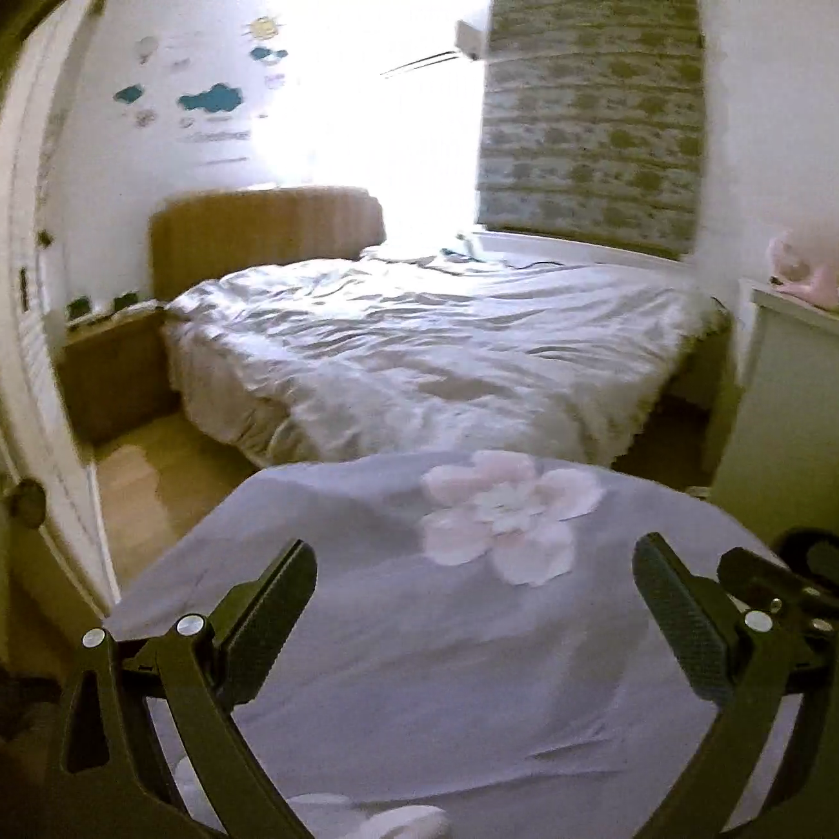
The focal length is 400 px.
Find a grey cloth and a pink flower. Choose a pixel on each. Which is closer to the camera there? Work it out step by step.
Grey cloth: pixel (419, 646), depth ≈ 22.2 cm
Pink flower: pixel (503, 517), depth ≈ 32.8 cm
Depths: 22.2 < 32.8
Answer: grey cloth
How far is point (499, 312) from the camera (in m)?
1.46
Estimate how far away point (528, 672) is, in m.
0.21
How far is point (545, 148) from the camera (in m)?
1.67
